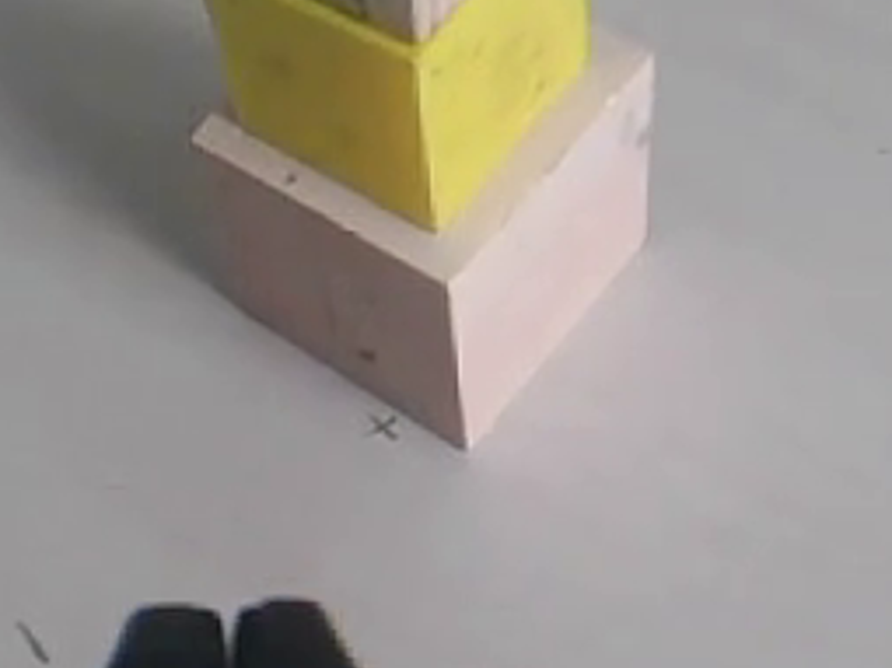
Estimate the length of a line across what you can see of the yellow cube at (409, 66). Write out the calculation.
Real size ≈ 8.3 cm
Opposite edges: (232, 99), (587, 34)
Size in pixels = √((587 - 232)² + (99 - 34)²) = 361 px
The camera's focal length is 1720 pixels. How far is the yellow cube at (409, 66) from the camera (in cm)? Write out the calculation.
Distance from the camera = focal length · real size / size in pixels = 1720 · 8.3 / 361 = 39.5 cm
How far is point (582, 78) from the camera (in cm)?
40.8
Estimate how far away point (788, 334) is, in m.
0.458
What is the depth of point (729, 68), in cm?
51.2
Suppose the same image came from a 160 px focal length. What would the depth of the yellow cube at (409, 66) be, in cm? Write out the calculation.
Distance from the camera = focal length · real size / size in pixels = 160 · 8.3 / 361 = 3.7 cm
